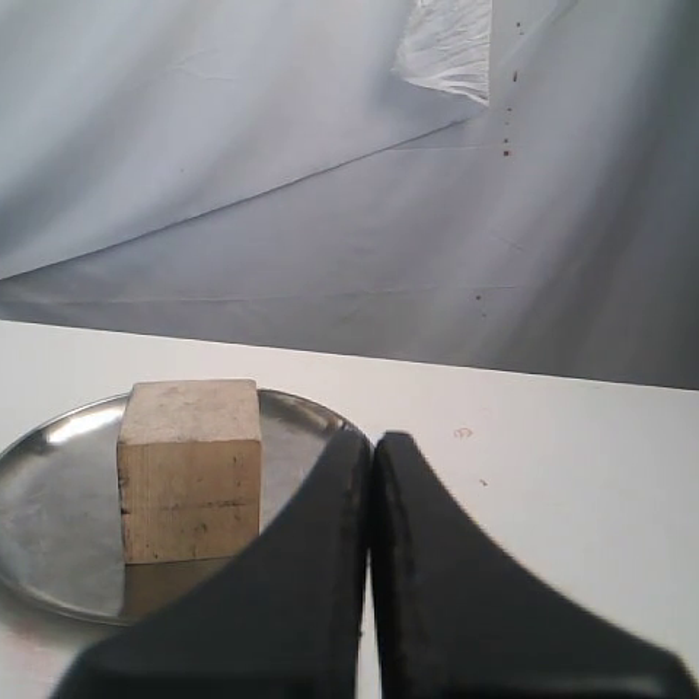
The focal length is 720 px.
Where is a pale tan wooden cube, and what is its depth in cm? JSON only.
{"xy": [190, 444], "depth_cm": 40.0}
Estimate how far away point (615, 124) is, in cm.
113.8
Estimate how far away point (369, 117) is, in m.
1.141
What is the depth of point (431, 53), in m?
1.075
